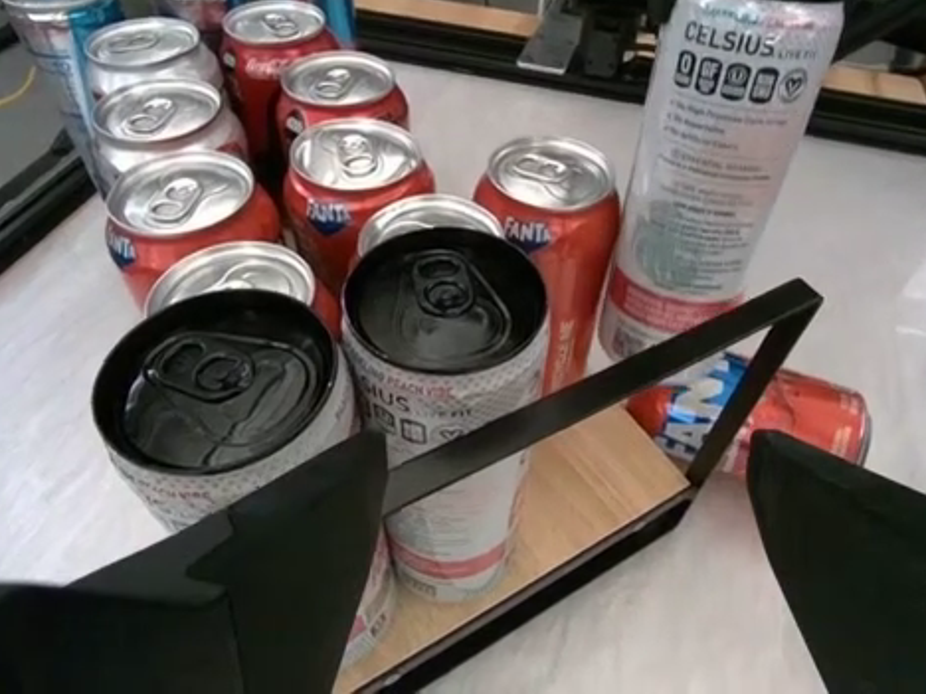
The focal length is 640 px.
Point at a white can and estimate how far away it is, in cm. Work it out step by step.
Position in the image: (226, 368)
Edges: (111, 455), (327, 332)
Apparent span = sqrt((327 - 111)**2 + (455 - 332)**2) = 249 px
True span ~ 5.3 cm
Depth = focal length * true span / apparent span = 640 * 5.3 / 249 = 13.6 cm
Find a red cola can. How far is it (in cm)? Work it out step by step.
Position in the image: (359, 163)
Edges: (296, 237), (399, 128)
Apparent span = sqrt((399 - 296)**2 + (237 - 128)**2) = 150 px
True span ~ 6.4 cm
Depth = focal length * true span / apparent span = 640 * 6.4 / 150 = 27.3 cm
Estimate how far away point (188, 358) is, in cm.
15.0
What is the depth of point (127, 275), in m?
0.241
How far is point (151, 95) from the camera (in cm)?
29.3
